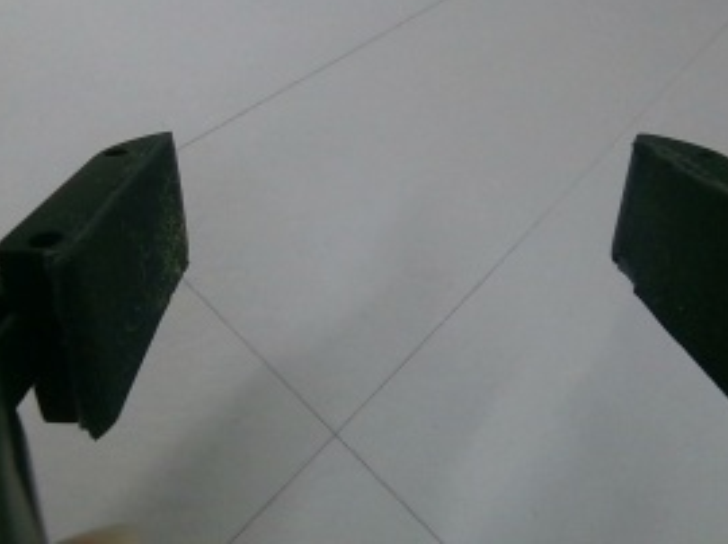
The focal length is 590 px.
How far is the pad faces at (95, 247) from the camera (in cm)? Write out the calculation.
True size ≈ 4.2 cm
Endpoints: (34, 383), (146, 135)
Size in pixels = √((146 - 34)² + (383 - 135)²) = 272 px
Depth = focal length × true size / size in pixels = 590 × 4.2 / 272 = 9.1 cm
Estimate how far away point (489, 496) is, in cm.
13.0
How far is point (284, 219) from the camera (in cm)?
16.6
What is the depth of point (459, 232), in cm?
17.4
